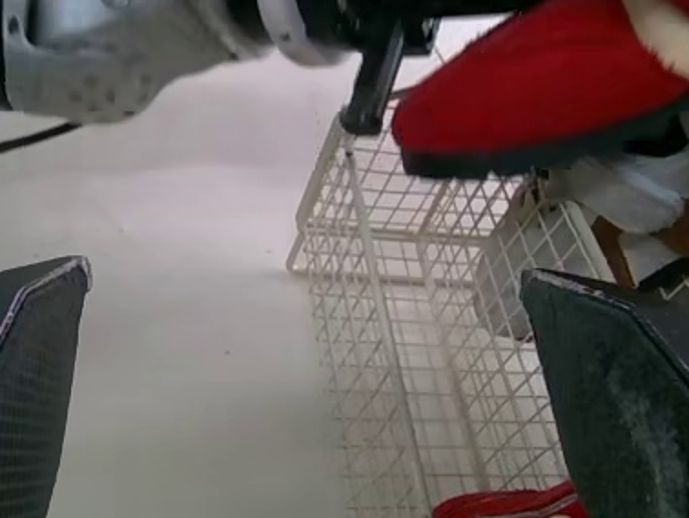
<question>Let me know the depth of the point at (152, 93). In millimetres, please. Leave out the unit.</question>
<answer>286</answer>
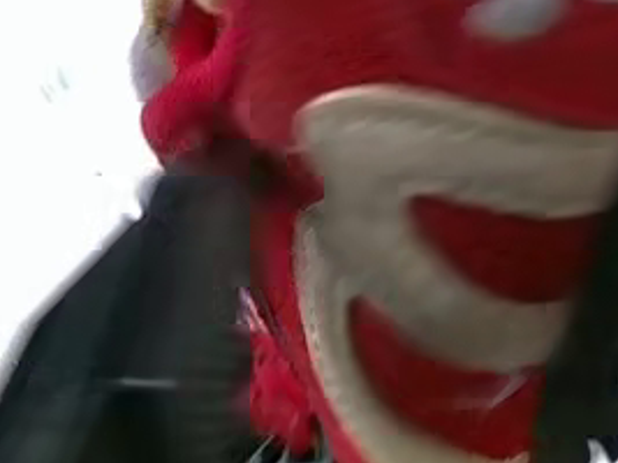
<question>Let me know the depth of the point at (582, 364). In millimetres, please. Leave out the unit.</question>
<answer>104</answer>
